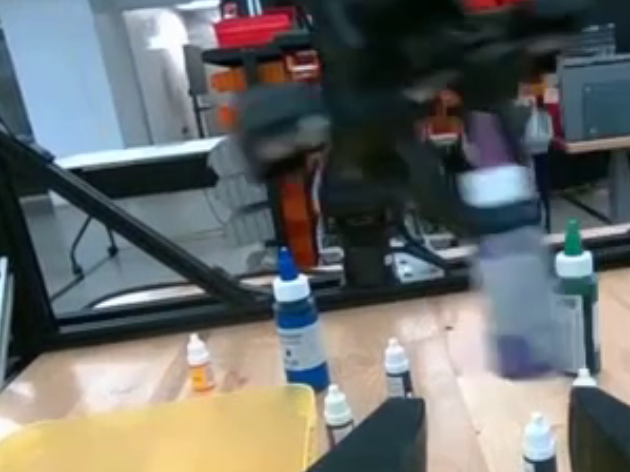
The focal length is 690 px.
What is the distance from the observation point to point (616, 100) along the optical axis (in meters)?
2.188

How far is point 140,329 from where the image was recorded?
30.27 inches

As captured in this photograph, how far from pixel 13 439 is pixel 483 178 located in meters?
0.318

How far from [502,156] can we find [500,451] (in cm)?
21.0

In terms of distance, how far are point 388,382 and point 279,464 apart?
122 mm

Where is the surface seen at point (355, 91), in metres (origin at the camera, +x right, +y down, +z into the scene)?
(0.019, -0.063, 0.307)

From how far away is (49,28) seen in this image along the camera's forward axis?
15.529ft

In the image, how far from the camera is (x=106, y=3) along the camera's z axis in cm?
469.4

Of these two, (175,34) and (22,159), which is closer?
(22,159)

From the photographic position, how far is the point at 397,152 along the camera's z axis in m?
0.310

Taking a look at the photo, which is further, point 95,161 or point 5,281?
point 95,161

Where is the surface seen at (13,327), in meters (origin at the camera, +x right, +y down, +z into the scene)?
(-0.307, 0.098, 0.759)

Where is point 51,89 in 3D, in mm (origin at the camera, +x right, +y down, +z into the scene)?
(-1647, -921, 4785)

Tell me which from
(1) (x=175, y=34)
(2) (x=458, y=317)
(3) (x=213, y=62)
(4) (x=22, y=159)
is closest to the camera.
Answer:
(2) (x=458, y=317)

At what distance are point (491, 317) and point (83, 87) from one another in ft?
15.843

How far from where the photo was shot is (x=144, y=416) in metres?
0.440

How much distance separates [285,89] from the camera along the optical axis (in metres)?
0.307

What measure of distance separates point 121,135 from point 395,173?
4683 mm

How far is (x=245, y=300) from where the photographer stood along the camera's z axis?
0.766 m

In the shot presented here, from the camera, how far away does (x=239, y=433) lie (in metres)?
0.432

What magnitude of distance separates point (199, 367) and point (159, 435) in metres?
0.165

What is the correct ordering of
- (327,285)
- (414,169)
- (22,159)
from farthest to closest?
1. (327,285)
2. (22,159)
3. (414,169)

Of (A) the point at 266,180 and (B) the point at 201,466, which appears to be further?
(B) the point at 201,466
